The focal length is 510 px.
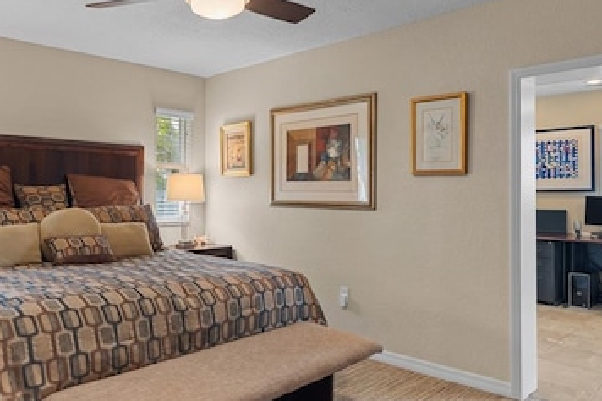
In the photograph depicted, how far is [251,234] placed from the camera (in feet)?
16.1

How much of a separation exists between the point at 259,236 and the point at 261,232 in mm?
40

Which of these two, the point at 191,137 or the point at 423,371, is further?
the point at 191,137

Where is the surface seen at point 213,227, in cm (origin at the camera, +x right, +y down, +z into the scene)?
(-95, 29, 528)

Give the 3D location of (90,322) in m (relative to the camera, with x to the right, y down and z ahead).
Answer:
(-0.94, 0.54, 2.14)

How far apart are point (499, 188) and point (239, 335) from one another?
1.93 meters

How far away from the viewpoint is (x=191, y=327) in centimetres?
249

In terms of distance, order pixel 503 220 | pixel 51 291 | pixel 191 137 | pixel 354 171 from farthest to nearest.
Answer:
pixel 191 137
pixel 354 171
pixel 503 220
pixel 51 291

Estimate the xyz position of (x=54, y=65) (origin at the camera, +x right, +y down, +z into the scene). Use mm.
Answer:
(-2128, -1165, 4112)

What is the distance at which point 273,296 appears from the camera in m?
2.95

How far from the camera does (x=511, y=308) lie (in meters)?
3.38

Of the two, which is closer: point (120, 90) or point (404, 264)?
point (404, 264)

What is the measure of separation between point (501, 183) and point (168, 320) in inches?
89.7

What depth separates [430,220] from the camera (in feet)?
12.2

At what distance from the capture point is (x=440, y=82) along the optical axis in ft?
12.1

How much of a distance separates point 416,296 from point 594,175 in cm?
364

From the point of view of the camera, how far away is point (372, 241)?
159 inches

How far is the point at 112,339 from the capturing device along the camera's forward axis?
218cm

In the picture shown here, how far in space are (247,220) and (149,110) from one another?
1.45 meters

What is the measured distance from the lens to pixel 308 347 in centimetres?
258

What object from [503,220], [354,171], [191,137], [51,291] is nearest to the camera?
[51,291]

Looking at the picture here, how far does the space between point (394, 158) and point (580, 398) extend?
194 cm

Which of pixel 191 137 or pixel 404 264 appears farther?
pixel 191 137
